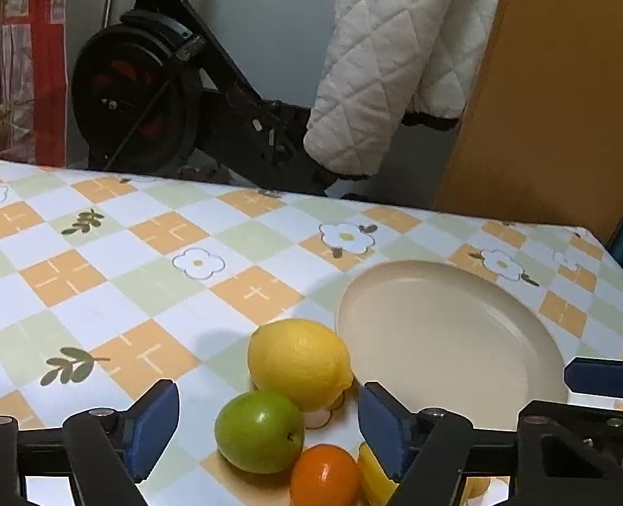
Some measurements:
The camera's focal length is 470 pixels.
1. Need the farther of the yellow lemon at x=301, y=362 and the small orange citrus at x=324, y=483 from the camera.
The yellow lemon is further.
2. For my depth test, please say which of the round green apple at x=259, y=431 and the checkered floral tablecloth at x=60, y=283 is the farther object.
That would be the checkered floral tablecloth.
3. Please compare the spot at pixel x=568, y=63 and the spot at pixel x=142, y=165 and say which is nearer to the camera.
It's the spot at pixel x=568, y=63.
